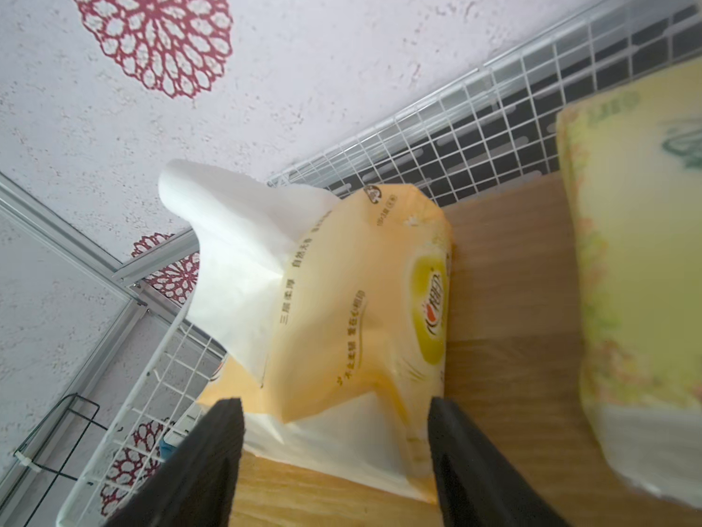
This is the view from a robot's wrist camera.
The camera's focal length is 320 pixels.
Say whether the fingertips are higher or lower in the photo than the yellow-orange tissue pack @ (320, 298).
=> Lower.
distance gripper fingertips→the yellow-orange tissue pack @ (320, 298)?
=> Approximately 3.9 cm.
